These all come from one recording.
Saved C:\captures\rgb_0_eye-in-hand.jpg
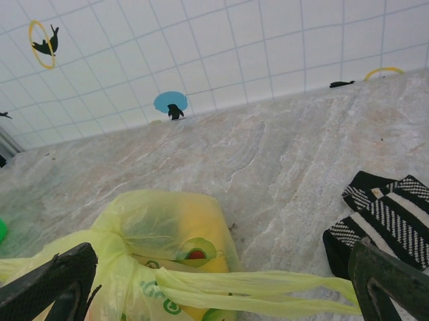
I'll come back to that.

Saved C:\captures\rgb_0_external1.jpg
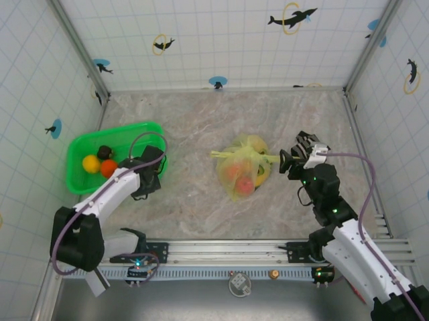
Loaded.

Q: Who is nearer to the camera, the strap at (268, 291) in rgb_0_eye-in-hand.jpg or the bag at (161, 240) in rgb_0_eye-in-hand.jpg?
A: The strap
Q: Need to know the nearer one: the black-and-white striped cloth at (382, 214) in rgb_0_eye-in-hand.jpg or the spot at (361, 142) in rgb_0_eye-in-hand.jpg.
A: The black-and-white striped cloth at (382, 214) in rgb_0_eye-in-hand.jpg
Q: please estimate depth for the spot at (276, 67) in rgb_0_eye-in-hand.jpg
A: 55.9 cm
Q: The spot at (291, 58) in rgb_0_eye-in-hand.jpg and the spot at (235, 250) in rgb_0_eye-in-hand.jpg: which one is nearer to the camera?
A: The spot at (235, 250) in rgb_0_eye-in-hand.jpg
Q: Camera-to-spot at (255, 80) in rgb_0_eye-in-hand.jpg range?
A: 58.4 cm
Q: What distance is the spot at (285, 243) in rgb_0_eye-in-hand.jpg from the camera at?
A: 30.9 cm
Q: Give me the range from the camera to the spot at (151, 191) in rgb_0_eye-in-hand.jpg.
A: 26.7 cm
